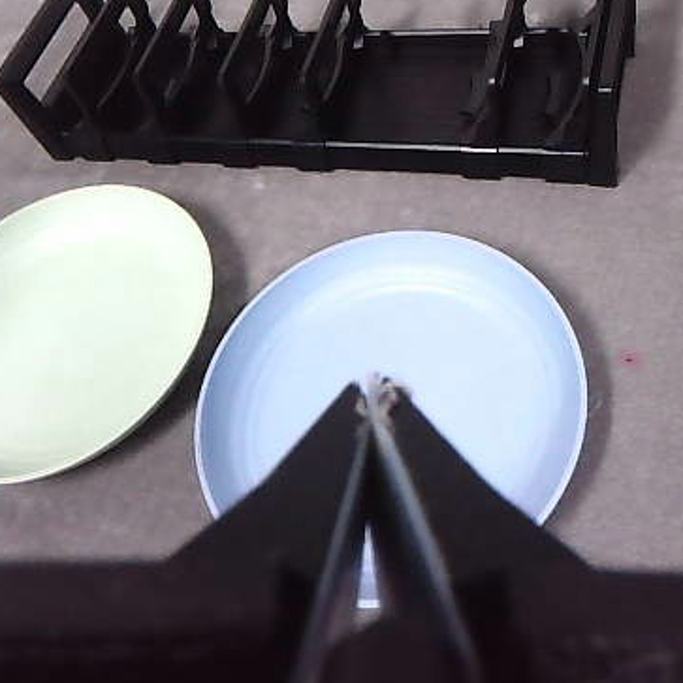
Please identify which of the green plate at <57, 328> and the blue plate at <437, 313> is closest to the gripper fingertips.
The blue plate.
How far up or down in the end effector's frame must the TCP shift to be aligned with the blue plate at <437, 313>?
Down: 13.8 cm.
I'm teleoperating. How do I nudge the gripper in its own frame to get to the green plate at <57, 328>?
Left: 20.0 cm, down: 17.1 cm and forward: 35.9 cm.
